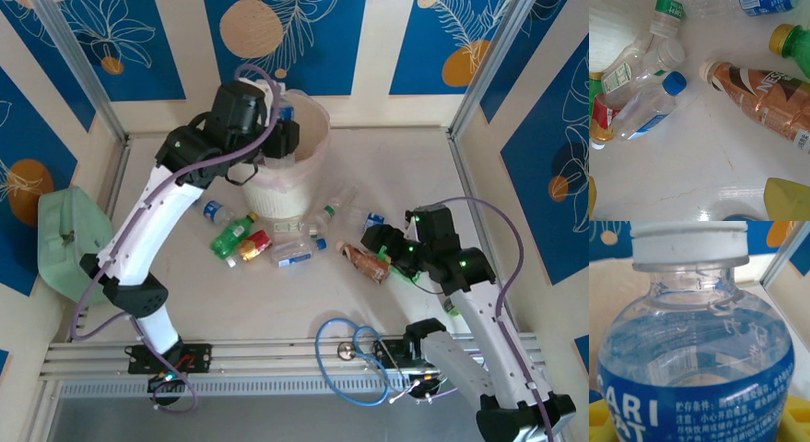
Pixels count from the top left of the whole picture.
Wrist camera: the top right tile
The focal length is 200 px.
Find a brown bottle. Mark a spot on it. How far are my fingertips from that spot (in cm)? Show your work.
Where the fingertips would meet: pixel (680, 186), depth ≈ 9.4 cm
Brown bottle: pixel (770, 108), depth ≈ 18.3 cm
Ahead = object depth − fingertip depth = 18.3 − 9.4 = 8.9 cm
Right of the fingertips ≈ 8.4 cm
Down from the fingertips ≈ -4.0 cm
Total distance = √(ahead² + right² + down²) = √(8.9² + 8.4² + (-4.0)²) = 12.9 cm
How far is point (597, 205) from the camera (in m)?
0.538
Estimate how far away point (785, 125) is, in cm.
17.4
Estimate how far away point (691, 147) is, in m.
0.319
